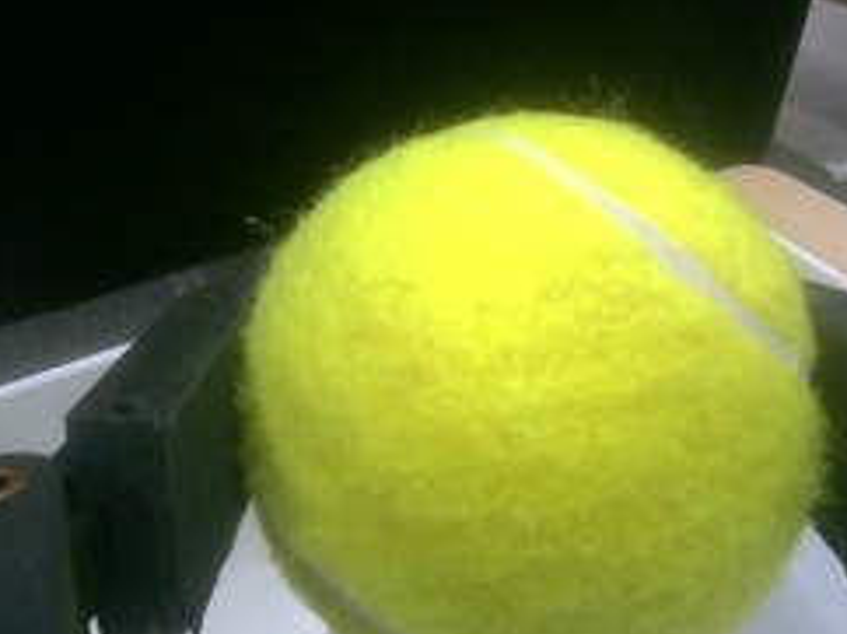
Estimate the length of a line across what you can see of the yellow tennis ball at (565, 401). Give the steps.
Physical size ≈ 6.1 cm
Opposite edges: (243, 401), (817, 401)
Size in pixels = 817 - 243 = 574 px
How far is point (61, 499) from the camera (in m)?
0.061
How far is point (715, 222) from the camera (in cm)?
7.7
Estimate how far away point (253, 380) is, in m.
0.082
